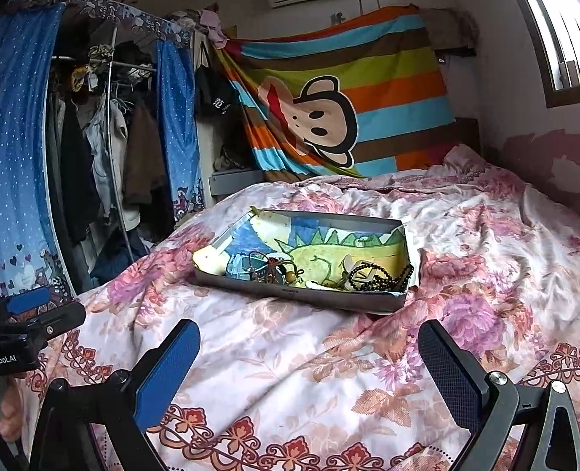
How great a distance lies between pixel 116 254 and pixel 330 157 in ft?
4.647

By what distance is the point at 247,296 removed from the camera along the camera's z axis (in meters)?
0.397

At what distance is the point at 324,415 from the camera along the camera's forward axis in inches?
6.89

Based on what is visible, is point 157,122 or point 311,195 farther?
point 157,122

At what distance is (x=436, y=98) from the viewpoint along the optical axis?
1.416 m

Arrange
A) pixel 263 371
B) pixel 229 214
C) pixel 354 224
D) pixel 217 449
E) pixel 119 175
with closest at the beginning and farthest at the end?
pixel 217 449 < pixel 263 371 < pixel 354 224 < pixel 229 214 < pixel 119 175

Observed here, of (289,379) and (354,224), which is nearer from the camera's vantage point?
(289,379)

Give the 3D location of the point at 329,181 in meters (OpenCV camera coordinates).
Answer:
(0.217, -0.304, 1.423)

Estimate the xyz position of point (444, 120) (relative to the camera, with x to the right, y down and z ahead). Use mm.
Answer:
(1056, -819, 1437)

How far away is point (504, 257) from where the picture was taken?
359 millimetres

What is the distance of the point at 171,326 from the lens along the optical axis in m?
0.335

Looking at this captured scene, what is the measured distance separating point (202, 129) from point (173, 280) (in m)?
1.362

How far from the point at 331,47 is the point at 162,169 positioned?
1.389 meters

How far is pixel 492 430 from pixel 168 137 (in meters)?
1.421

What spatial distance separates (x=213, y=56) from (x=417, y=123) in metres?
1.497

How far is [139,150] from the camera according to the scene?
40.60 inches

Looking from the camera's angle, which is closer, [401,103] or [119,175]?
[119,175]

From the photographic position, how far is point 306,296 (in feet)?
1.200

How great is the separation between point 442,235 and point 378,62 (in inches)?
60.53

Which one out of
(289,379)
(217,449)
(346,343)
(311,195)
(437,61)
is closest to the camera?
(217,449)

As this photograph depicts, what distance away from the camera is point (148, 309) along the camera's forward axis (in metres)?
0.342

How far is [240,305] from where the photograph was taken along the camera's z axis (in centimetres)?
37.4

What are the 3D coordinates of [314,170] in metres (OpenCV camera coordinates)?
(0.147, -0.407, 1.583)
